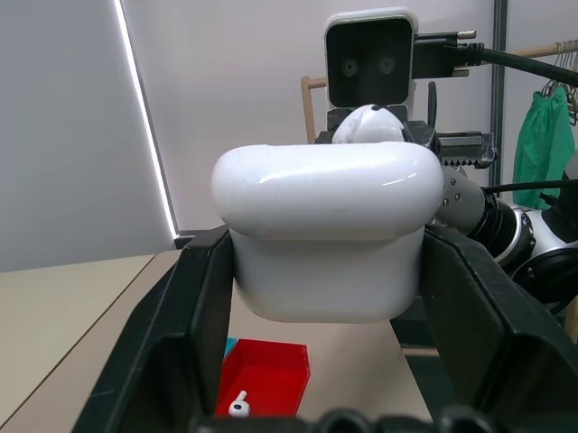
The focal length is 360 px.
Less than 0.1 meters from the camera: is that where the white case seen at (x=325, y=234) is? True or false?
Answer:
True.
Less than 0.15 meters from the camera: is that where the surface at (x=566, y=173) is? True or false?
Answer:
False.
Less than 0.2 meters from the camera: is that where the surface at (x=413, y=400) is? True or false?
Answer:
False.
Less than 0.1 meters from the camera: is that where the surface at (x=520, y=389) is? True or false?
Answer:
True.
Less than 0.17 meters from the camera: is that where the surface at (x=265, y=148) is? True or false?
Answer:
True.
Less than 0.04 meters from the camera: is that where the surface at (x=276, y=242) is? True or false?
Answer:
False.
